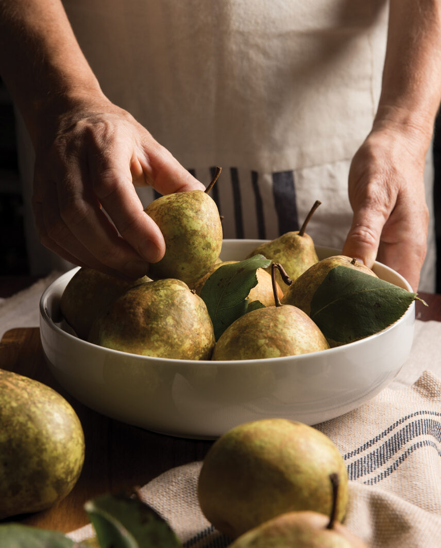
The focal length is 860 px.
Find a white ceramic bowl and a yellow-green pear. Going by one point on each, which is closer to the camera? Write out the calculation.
White ceramic bowl: pixel (223, 382), depth ≈ 56.1 cm
Yellow-green pear: pixel (270, 475), depth ≈ 48.0 cm
Depths: 48.0 < 56.1
Closer: yellow-green pear
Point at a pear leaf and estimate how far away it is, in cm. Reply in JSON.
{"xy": [356, 305], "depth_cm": 61.9}
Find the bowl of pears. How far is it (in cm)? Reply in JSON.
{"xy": [226, 329], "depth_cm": 63.1}
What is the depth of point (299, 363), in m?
0.560
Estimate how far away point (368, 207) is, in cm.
81.6
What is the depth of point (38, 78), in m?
0.852
